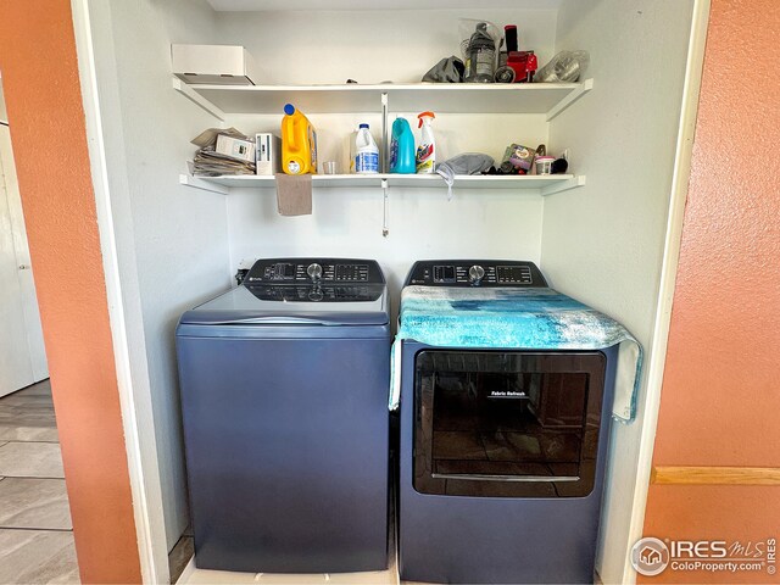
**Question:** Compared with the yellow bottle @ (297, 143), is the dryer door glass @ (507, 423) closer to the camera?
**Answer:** yes

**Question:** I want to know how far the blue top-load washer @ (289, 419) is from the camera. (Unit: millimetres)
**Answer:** 1406 millimetres or so.

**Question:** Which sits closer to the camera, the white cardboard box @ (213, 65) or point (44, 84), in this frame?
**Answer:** Looks like point (44, 84).

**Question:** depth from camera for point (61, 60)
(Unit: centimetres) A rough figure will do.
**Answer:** I'd estimate 115 centimetres.

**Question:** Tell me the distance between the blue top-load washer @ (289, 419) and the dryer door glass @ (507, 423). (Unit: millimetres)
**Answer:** I'd say 732 millimetres.

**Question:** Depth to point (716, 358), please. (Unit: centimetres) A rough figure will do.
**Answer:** It's roughly 122 centimetres from the lens.

